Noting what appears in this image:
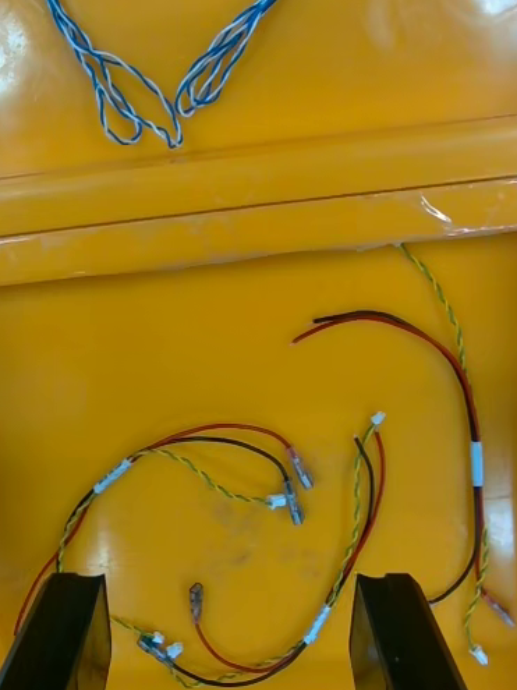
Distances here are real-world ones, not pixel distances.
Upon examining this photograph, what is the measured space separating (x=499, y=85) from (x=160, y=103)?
13.4 cm

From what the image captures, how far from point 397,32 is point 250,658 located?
308 mm

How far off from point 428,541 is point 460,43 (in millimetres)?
224

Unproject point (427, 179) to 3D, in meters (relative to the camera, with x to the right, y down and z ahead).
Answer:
(0.050, -0.050, 0.164)

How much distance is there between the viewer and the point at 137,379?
0.249 metres

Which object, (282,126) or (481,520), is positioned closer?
(282,126)

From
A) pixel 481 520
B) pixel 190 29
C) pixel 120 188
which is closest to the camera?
pixel 120 188

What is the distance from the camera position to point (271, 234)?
0.551 feet

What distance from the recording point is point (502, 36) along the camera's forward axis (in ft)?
0.689

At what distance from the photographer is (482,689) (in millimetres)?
309

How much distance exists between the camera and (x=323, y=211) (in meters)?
0.166

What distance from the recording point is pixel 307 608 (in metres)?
0.290

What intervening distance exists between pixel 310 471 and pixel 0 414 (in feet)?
0.488

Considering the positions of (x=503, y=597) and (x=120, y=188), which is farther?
(x=503, y=597)

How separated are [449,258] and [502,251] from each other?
0.89 inches

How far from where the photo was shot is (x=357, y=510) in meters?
0.267

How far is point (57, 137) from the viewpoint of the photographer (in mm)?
218

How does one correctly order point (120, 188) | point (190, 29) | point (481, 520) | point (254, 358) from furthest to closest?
point (481, 520) → point (254, 358) → point (190, 29) → point (120, 188)

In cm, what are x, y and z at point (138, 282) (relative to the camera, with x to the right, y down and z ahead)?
(-5.2, -2.7, 23.6)

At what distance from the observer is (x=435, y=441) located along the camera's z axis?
10.30 inches

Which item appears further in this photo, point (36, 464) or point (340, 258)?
point (36, 464)

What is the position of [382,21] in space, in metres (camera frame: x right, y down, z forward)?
(0.048, -0.124, 0.207)
